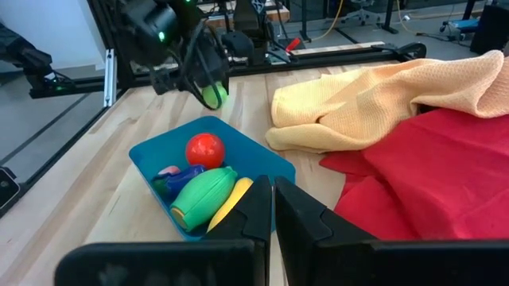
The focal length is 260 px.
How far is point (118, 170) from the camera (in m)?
0.40
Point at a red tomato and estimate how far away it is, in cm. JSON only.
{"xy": [205, 146], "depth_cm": 33.1}
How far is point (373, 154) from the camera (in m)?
0.29
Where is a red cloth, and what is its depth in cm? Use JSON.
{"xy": [426, 189], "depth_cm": 21.6}
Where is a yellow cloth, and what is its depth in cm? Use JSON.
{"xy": [336, 111], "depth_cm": 36.3}
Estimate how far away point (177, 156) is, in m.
0.37
